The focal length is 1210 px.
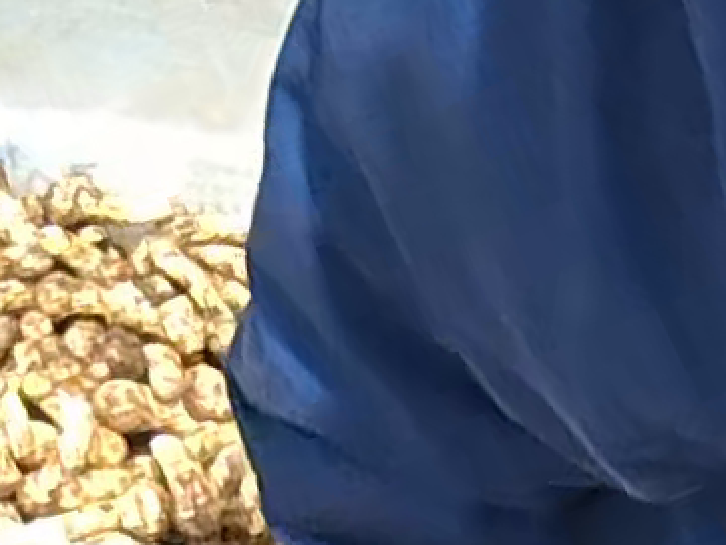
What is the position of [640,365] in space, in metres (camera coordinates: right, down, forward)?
(0.050, 0.017, 0.232)

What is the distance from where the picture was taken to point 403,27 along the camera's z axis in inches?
9.95

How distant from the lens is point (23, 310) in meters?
0.826

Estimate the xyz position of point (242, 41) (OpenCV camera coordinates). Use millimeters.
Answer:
(-120, -231, 1200)

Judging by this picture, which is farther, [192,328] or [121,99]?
[121,99]

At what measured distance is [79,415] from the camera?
770mm

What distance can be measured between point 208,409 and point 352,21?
1.828 feet

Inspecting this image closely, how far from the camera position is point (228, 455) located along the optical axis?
0.761m

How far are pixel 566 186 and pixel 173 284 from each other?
25.67 inches

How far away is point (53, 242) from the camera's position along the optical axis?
85.5cm

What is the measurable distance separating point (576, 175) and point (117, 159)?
0.723 m

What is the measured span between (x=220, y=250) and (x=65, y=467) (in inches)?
8.11

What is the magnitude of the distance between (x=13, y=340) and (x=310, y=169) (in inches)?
21.73

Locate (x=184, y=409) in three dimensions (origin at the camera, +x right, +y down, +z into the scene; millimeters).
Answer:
(-118, 90, 794)

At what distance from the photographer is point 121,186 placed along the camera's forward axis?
90.1 cm

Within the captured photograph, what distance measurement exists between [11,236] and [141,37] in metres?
0.382

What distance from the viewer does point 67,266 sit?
0.844 m

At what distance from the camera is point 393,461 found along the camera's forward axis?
37.6 centimetres

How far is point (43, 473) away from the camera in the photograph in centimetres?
75.2

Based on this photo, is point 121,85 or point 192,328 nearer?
point 192,328
